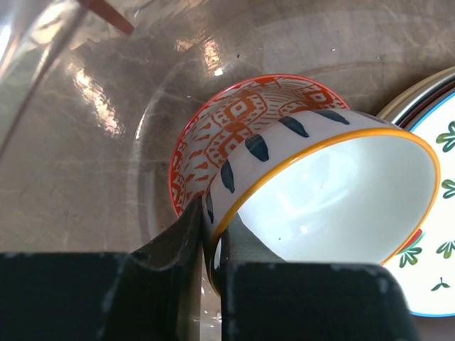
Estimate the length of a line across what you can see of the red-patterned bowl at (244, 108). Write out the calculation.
True size ~ 9.1 cm
Edges: (169, 172), (314, 81)
Apparent size = sqrt((314 - 169)**2 + (172 - 81)**2) = 171 px
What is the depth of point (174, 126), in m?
0.200
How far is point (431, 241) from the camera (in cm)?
22.3
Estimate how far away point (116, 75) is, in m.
0.182
